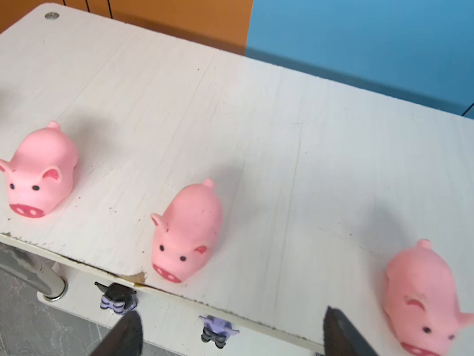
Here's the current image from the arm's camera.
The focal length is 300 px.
Prompt: Please estimate how far the placed pig at 188,225 lies ahead of the gripper tips along its pointing axis. Answer in m. Roughly is fine.
Response: approximately 0.05m

Prompt: Please estimate how far the pink pig at 39,168 lies ahead of the gripper tips along its pointing axis. Answer in m. Roughly is fine.
Response: approximately 0.07m

Prompt: You're looking through the wrist camera. How would you move to aim straight at the pink pig at 39,168 (m)? Roughly is fine.
Response: left: 0.10m / up: 0.01m

Prompt: Left or right of the claw is the placed pig at 188,225?
Response: left

